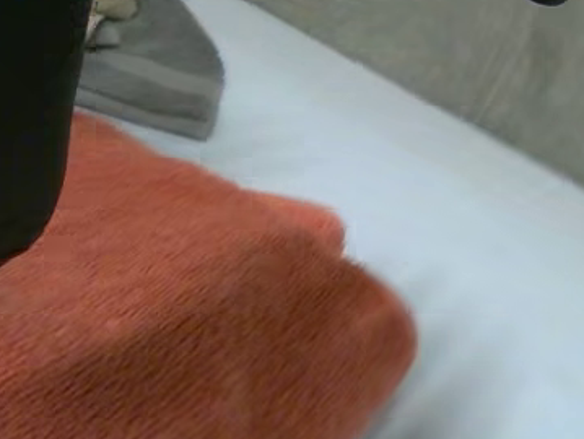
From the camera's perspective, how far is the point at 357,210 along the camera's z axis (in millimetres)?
410

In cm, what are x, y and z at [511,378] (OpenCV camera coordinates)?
(10.8, 7.8, 31.2)

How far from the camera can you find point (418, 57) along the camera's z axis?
0.703 m

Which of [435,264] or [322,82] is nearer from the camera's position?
[435,264]

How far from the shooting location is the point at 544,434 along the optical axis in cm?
28.3

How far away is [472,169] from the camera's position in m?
0.554

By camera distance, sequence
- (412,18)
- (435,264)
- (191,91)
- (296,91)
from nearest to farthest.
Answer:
(435,264), (191,91), (296,91), (412,18)

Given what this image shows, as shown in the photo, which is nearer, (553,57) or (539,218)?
(539,218)

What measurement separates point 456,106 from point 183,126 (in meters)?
0.374

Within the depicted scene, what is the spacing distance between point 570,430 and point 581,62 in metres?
0.429

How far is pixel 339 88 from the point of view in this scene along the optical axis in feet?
2.066

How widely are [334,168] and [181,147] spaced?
0.110 meters

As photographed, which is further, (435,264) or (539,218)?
(539,218)

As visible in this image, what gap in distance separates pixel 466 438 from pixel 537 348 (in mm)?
96

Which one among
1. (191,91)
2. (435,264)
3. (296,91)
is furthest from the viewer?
(296,91)

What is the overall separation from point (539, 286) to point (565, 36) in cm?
32.3

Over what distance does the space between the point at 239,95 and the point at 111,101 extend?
121 millimetres

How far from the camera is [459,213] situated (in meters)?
0.459

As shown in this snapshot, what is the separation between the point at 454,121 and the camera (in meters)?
0.679

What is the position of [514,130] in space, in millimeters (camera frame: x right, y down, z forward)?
(236, -94, 658)

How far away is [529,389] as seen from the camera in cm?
30.8

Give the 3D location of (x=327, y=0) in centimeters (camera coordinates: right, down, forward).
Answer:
(4.3, -26.3, 75.4)

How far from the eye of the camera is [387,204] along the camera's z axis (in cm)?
43.2
